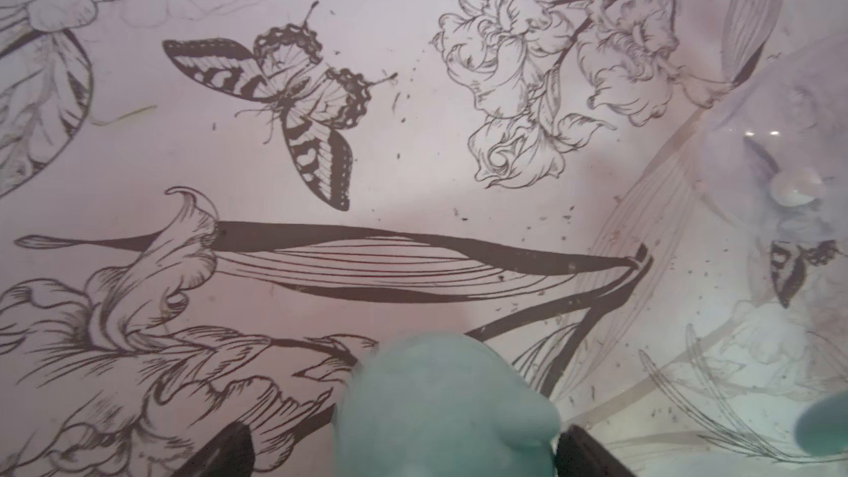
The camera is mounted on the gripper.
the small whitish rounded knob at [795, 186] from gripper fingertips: 0.251 m.
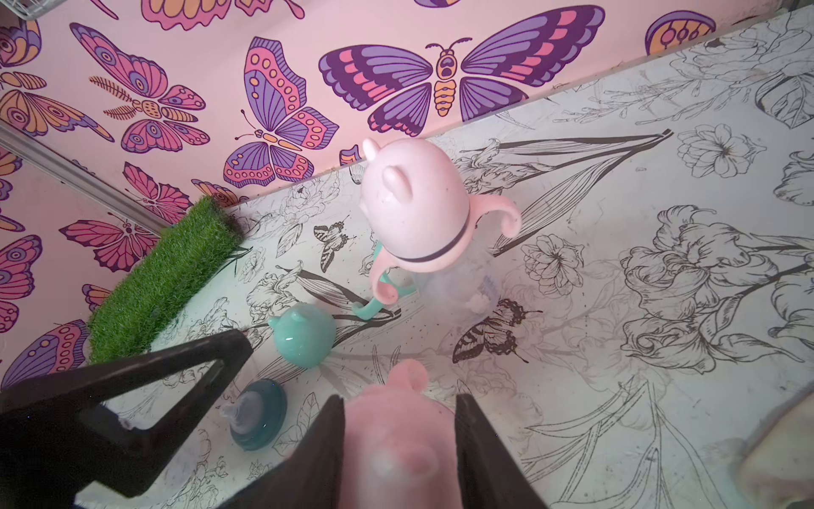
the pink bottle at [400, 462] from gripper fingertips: 0.013 m.
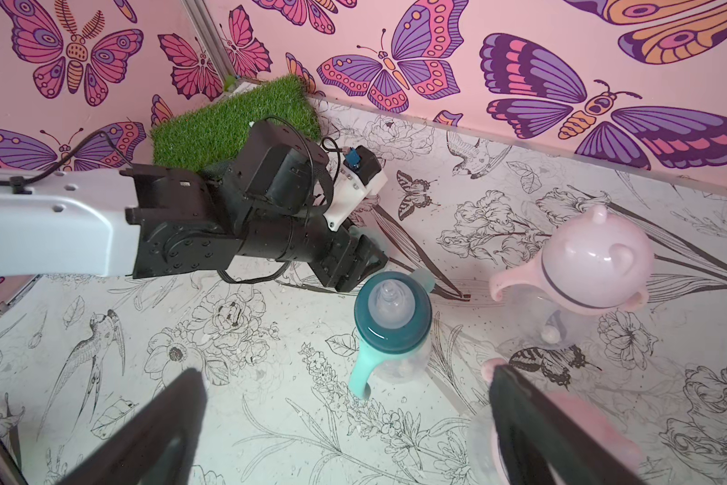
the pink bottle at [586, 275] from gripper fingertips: 0.234 m.
